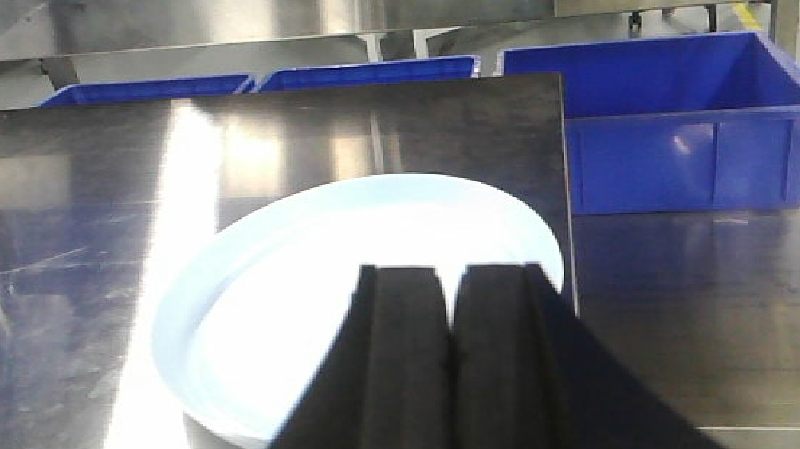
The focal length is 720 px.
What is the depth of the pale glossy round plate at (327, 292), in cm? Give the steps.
True size ≈ 18.1 cm
Edge pixels: (166, 380), (509, 194)
Size in the image = sqrt((509 - 166)^2 + (380 - 194)^2) = 390 px
Depth = focal length * true size / size in the image = 720 * 18.1 / 390 = 33.4 cm
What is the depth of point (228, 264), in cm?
37.7
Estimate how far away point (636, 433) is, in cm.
7.5
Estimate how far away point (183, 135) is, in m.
0.574
